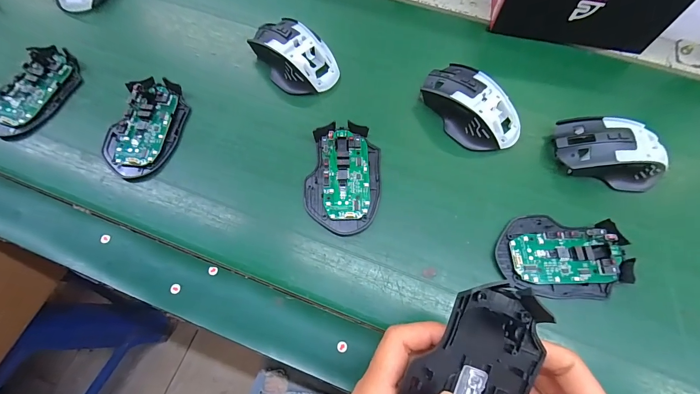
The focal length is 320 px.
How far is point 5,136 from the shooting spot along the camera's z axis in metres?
0.342

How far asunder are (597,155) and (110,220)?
47.7cm

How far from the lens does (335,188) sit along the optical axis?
31.5 centimetres

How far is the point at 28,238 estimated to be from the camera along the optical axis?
295 mm

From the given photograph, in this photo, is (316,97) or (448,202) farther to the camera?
(316,97)

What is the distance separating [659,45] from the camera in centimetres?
40.4

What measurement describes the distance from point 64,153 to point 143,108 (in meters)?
0.092

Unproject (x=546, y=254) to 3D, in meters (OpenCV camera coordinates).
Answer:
(0.179, 0.052, 0.292)

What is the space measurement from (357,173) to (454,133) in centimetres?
11.6

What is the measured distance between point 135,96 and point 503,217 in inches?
15.85

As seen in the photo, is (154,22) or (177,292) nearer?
(177,292)

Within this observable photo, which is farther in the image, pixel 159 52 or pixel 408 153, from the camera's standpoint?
pixel 159 52

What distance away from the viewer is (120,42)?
396 mm

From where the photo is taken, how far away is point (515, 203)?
317 millimetres

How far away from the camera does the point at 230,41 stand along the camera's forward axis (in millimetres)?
399

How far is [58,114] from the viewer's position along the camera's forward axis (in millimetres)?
358

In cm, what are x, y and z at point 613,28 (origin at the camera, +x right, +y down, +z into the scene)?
(30.6, -19.6, 37.3)

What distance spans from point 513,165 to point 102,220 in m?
0.414

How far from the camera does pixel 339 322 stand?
10.81 inches

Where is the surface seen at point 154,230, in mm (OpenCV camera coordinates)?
(-186, 32, 306)

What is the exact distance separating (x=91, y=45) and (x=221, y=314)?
0.370 m
